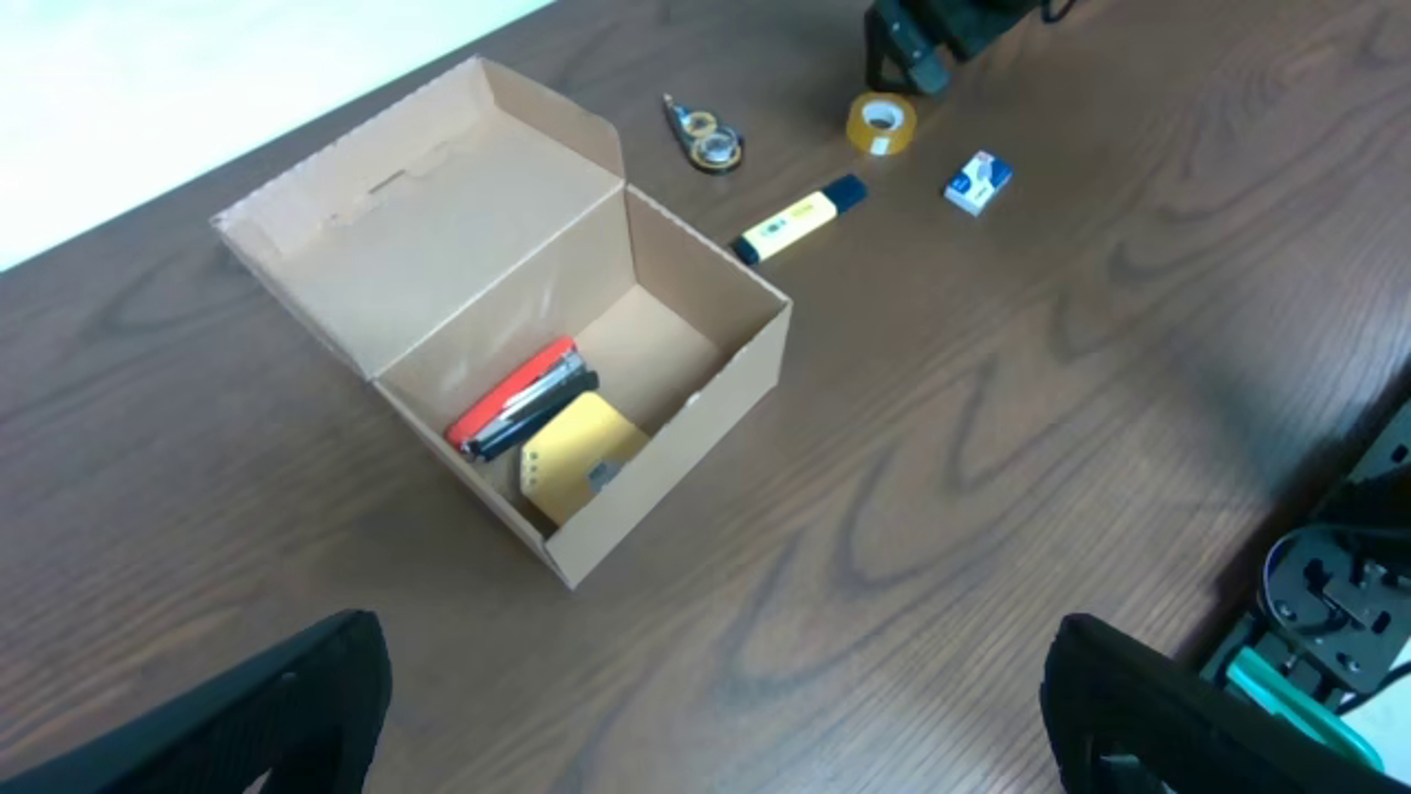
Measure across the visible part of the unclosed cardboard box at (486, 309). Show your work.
True size ≈ 19.7 cm
Opposite edges: (392, 405), (623, 171)
Size in the image = √((623 - 392)² + (405 - 171)²) = 329 px
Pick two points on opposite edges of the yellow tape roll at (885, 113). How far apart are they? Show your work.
True size ≈ 5.6 cm
Opposite edges: (847, 124), (916, 124)
Size in the image = 916 - 847 = 69 px
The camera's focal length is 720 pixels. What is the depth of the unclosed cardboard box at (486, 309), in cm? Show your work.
Depth = focal length × true size / size in the image = 720 × 19.7 / 329 = 43.1 cm
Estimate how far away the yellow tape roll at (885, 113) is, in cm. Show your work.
Depth = focal length × true size / size in the image = 720 × 5.6 / 69 = 58.4 cm
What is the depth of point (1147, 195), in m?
0.580
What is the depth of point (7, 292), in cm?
51.9
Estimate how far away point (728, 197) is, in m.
0.571
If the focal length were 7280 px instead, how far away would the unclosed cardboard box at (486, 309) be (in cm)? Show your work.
Depth = focal length × true size / size in the image = 7280 × 19.7 / 329 = 435.9 cm
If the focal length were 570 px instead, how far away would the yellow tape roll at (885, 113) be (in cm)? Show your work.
Depth = focal length × true size / size in the image = 570 × 5.6 / 69 = 46.3 cm
